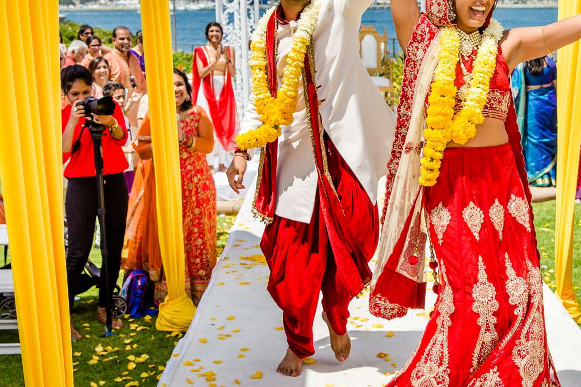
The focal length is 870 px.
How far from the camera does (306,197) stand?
452 centimetres

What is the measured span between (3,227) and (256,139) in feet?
5.81

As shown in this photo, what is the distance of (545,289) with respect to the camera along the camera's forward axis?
6.07 m

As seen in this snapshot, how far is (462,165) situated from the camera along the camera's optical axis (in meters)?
3.61

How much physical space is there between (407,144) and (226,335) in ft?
6.56

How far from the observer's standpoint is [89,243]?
610 centimetres

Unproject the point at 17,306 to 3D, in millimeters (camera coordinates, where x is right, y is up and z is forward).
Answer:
(-857, -356, 2942)

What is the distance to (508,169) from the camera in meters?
3.60

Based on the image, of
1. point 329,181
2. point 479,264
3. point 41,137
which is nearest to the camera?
point 41,137

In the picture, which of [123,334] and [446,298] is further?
[123,334]

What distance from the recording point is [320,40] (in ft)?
14.7

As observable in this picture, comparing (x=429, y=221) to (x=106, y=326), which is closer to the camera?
(x=429, y=221)

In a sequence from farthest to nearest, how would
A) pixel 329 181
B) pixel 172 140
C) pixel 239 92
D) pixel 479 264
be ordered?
pixel 239 92 > pixel 172 140 > pixel 329 181 > pixel 479 264

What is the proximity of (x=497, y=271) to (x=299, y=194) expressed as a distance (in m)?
1.32

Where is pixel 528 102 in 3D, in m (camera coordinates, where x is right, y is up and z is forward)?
(2.80, 1.06, 10.03)

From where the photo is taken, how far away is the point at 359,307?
5717mm

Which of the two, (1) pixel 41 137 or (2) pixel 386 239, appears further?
(2) pixel 386 239

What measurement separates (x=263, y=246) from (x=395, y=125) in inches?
38.4

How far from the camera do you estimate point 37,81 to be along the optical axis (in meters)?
2.97

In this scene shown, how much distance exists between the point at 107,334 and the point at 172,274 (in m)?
0.56

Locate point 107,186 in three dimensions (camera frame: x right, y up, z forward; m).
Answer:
(-1.22, 0.05, 6.13)

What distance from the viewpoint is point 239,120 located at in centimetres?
1294

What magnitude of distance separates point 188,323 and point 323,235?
171cm
